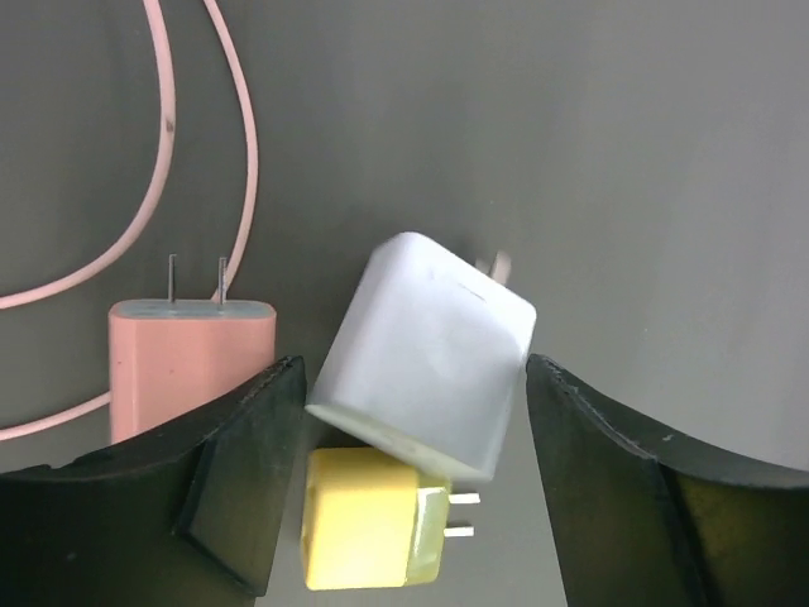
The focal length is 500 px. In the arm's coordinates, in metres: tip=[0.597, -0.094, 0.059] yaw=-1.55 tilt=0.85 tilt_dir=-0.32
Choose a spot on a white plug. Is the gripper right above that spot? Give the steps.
White plug: at (424, 367)
Spot straight below the gripper: (414, 367)
Gap right in the image ≈ -0.003 m
Gap up in the image ≈ 0.003 m
Image right, in the arm's axes = (cos(yaw), sin(yaw)) = (cos(-1.55), sin(-1.55)) = (0.021, -1.000)
Image up, in the arm's axes = (-sin(yaw), cos(yaw)) = (1.000, 0.021)
Move = gap right · image right + gap up · image up = -0.003 · (0.021, -1.000) + 0.003 · (1.000, 0.021) = (0.003, 0.003) m
Goal = tip + move = (0.597, -0.094) + (0.003, 0.003) = (0.600, -0.091) m
Length of the move = √(0.003² + 0.003²) = 0.004 m
Lined up (within 0.02 m)? 0.004 < 0.02, so yes
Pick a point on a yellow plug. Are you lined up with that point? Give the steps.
Yellow plug: at (367, 538)
Spot straight below the gripper: (414, 367)
Gap right in the image ≈ -0.015 m
Gap up in the image ≈ -0.050 m
Image right, in the arm's axes = (cos(yaw), sin(yaw)) = (cos(-1.55), sin(-1.55)) = (0.021, -1.000)
Image up, in the arm's axes = (-sin(yaw), cos(yaw)) = (1.000, 0.021)
Move = gap right · image right + gap up · image up = -0.015 · (0.021, -1.000) + (-0.050) · (1.000, 0.021) = (-0.050, 0.014) m
Goal = tip + move = (0.597, -0.094) + (-0.050, 0.014) = (0.547, -0.080) m
Length of the move = √((-0.050)² + 0.014²) = 0.052 m
Lined up (within 0.02 m)? 0.052 ≥ 0.02, so no
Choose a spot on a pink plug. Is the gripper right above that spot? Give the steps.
Pink plug: at (190, 361)
Spot straight below the gripper: (414, 367)
Gap right in the image ≈ -0.061 m
Gap up in the image ≈ 0.007 m
Image right, in the arm's axes = (cos(yaw), sin(yaw)) = (cos(-1.55), sin(-1.55)) = (0.021, -1.000)
Image up, in the arm's axes = (-sin(yaw), cos(yaw)) = (1.000, 0.021)
Move = gap right · image right + gap up · image up = -0.061 · (0.021, -1.000) + 0.007 · (1.000, 0.021) = (0.006, 0.061) m
Goal = tip + move = (0.597, -0.094) + (0.006, 0.061) = (0.603, -0.033) m
Length of the move = √(0.006² + 0.061²) = 0.061 m
Lined up (within 0.02 m)? 0.061 ≥ 0.02, so no
